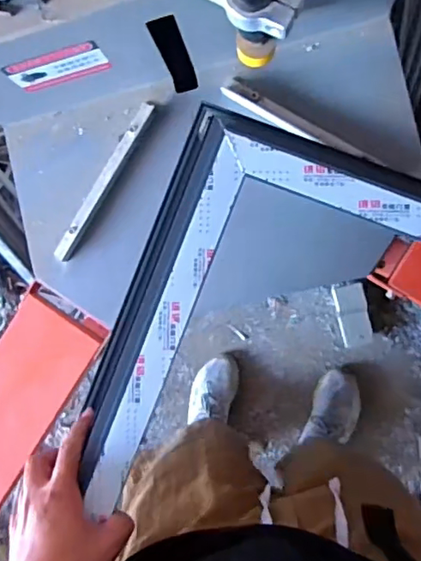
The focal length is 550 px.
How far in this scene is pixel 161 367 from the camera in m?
0.53

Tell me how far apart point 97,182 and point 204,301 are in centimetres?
78.4

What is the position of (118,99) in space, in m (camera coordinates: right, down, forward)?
(-0.118, -0.233, 0.699)

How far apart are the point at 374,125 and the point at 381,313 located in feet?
2.67

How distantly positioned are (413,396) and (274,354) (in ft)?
1.16

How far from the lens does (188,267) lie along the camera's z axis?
1.718 feet

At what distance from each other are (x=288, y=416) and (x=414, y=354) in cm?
35.0

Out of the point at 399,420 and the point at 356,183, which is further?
the point at 399,420

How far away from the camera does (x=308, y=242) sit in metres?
1.42

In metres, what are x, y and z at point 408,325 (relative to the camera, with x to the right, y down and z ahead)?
(0.488, 0.112, 1.419)

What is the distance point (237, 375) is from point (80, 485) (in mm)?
948

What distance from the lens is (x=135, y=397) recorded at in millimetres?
523

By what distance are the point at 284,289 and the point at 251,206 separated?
0.755 ft

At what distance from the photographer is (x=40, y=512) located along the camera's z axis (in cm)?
49.2

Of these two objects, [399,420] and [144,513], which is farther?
[399,420]

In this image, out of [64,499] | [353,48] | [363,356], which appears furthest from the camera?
[363,356]

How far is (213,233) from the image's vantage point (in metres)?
0.53

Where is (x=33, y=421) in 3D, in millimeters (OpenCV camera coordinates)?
(-236, 188, 725)

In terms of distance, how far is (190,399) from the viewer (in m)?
1.44

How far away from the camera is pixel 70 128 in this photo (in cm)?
70.7

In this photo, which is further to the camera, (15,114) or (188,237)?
(15,114)

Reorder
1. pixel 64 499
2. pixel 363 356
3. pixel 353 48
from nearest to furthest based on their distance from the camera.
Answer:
1. pixel 64 499
2. pixel 353 48
3. pixel 363 356

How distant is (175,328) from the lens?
525 mm
